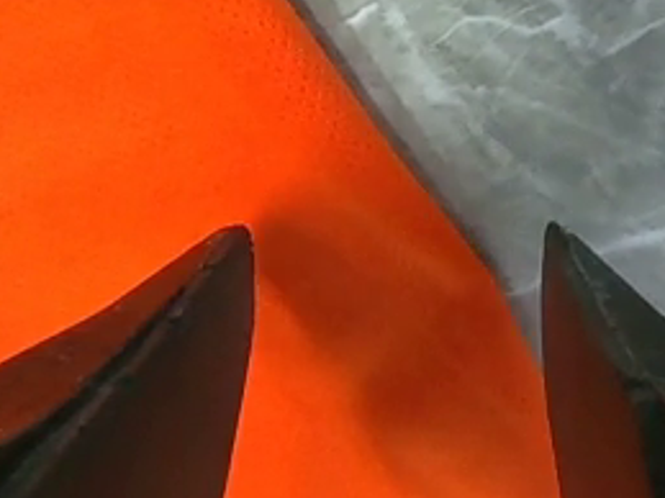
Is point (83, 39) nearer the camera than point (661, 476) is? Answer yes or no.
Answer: No.
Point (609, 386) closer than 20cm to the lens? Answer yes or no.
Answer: Yes.
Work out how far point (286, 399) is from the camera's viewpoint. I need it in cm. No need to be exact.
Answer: ~17cm.
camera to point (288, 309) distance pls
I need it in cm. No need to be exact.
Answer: ~16cm.
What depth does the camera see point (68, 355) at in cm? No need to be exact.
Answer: ~10cm.
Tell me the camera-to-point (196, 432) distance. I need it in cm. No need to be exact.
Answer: ~12cm.
